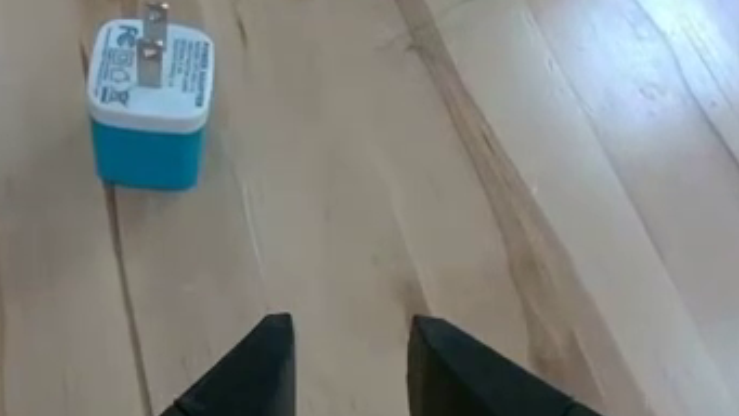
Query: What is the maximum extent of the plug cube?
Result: Roughly 0.053 metres
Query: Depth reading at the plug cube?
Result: Roughly 0.185 metres
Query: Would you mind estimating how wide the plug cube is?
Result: Roughly 0.032 metres
